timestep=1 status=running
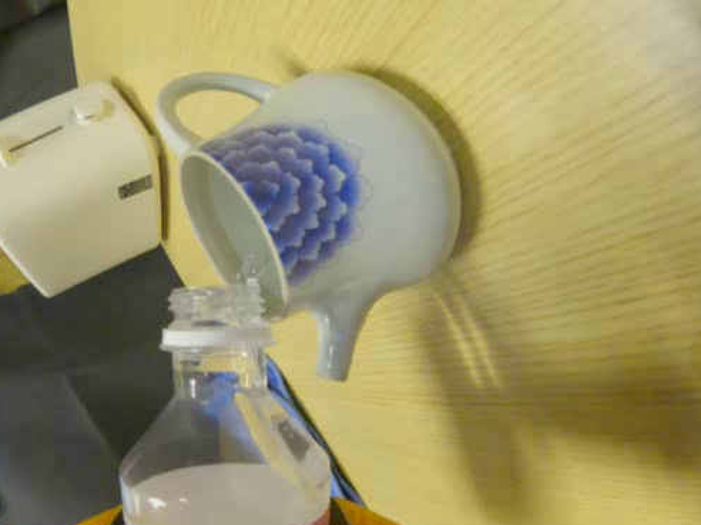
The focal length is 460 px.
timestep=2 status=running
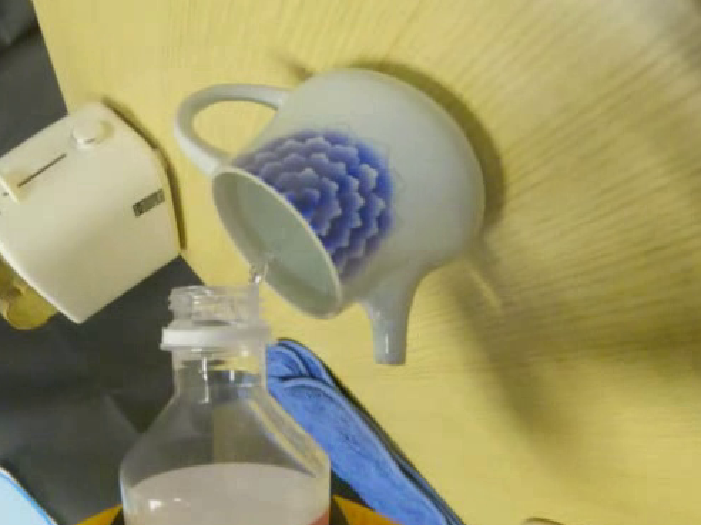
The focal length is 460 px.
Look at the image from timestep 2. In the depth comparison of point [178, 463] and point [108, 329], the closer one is point [178, 463].
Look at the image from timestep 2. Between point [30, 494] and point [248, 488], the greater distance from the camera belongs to point [30, 494].
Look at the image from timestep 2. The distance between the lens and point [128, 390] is 19.7 in.
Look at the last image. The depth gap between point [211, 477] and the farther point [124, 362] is 16.5 in.
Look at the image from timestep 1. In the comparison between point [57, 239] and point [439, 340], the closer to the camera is point [439, 340].
